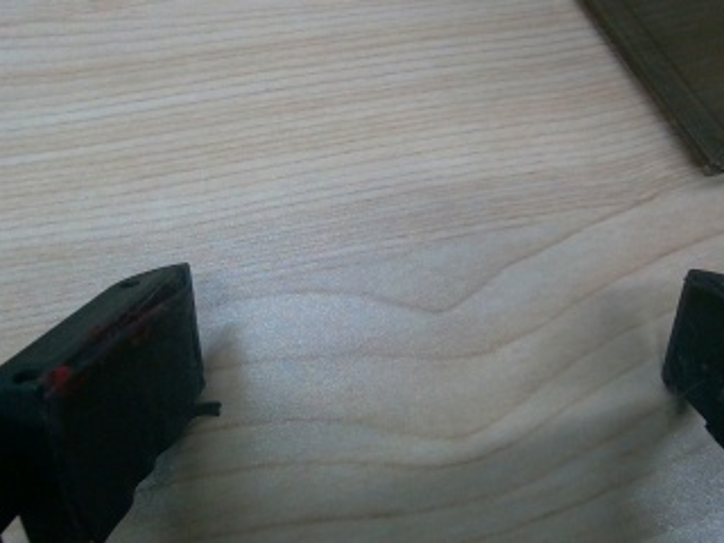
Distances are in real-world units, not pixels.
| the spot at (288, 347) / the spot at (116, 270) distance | 5.3 centimetres |
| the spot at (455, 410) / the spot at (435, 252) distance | 4.5 centimetres |
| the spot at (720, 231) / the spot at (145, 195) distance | 17.8 centimetres |
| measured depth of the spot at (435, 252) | 14.4 centimetres |
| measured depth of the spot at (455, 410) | 12.7 centimetres |
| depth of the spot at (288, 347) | 13.3 centimetres |
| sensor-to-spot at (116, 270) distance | 14.0 centimetres |
